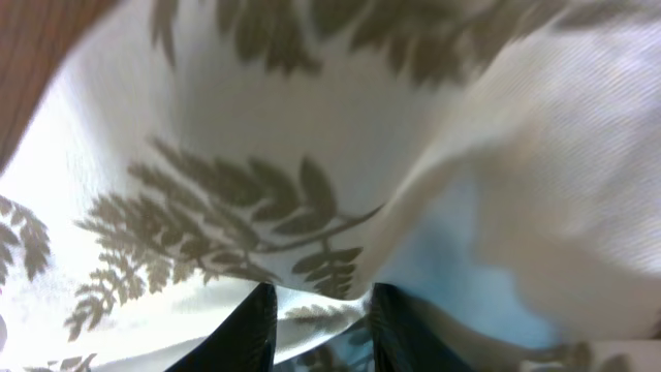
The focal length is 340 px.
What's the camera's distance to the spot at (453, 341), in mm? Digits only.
87

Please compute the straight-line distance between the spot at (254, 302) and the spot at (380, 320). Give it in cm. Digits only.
3

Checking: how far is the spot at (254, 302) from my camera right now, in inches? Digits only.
3

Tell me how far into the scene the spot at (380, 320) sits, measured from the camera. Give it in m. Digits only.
0.08

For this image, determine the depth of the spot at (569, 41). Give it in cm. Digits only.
6

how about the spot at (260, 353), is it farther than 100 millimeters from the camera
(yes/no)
no

